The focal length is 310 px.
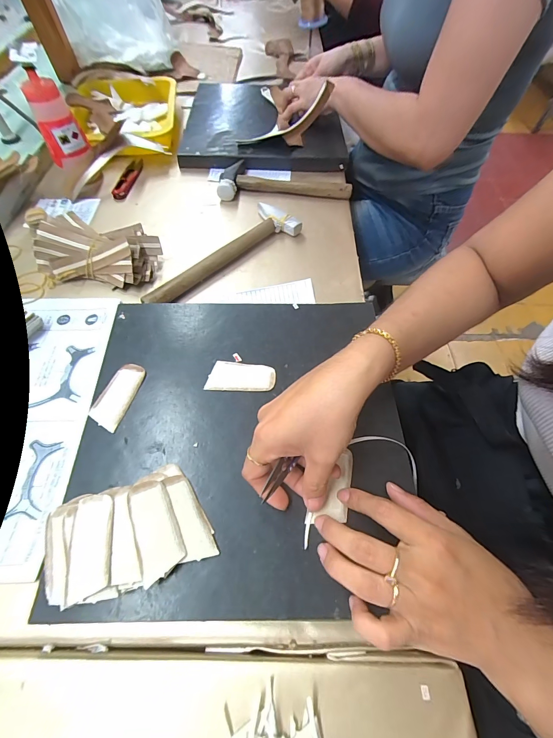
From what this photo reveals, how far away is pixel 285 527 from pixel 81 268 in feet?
1.303

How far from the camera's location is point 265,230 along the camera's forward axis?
18.07 inches

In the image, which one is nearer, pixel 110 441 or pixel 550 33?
pixel 110 441

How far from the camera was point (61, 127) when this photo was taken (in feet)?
1.499

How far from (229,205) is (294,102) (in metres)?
0.244

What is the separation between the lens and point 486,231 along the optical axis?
0.970 feet

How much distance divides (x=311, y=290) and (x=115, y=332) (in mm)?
243

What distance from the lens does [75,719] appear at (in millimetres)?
215

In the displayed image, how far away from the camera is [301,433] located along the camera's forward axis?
0.725 feet

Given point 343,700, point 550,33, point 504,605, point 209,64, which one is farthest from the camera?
point 209,64

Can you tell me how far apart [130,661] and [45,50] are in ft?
3.234

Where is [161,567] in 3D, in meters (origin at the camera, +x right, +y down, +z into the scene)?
(-0.084, 0.145, 0.228)

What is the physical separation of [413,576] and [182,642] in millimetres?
184

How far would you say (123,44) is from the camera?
25.38 inches

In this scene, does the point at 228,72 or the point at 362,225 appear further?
the point at 228,72

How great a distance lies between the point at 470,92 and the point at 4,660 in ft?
2.328

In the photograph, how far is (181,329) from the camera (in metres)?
0.353

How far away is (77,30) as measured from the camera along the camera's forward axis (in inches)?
24.64

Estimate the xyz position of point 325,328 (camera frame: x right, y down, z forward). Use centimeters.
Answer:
(5.7, -4.7, 36.0)

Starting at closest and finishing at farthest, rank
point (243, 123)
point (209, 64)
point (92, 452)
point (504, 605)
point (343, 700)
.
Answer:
point (504, 605) → point (343, 700) → point (92, 452) → point (243, 123) → point (209, 64)

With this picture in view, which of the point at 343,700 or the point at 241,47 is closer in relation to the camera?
the point at 343,700

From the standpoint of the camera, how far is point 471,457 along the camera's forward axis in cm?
32.4

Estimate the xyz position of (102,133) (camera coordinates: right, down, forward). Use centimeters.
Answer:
(-29.5, -39.8, 52.6)
